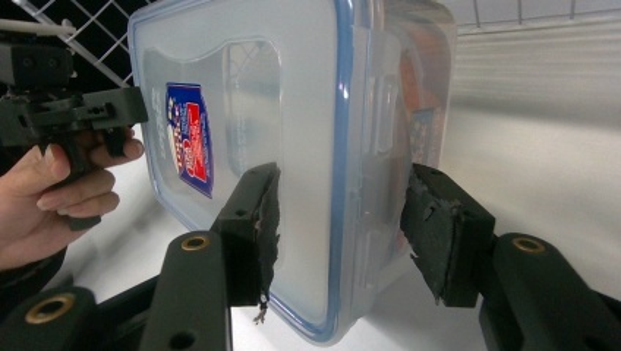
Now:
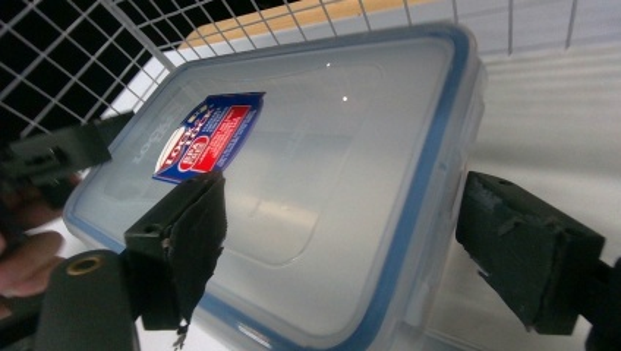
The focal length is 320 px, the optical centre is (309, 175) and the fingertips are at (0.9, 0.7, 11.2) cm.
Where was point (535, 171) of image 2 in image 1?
[544, 124]
